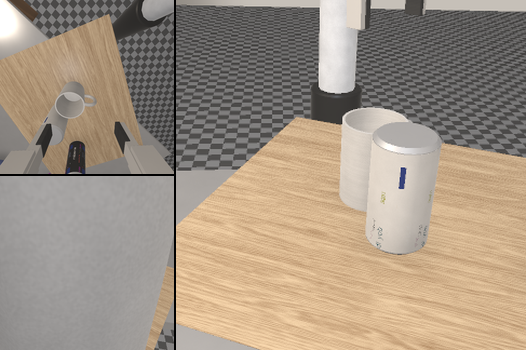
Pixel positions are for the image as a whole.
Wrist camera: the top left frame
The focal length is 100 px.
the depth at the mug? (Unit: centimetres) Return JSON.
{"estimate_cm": 35.2}
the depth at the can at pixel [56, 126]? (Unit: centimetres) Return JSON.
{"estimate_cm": 24.7}
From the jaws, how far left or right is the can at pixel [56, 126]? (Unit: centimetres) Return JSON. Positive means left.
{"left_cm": 6.6}
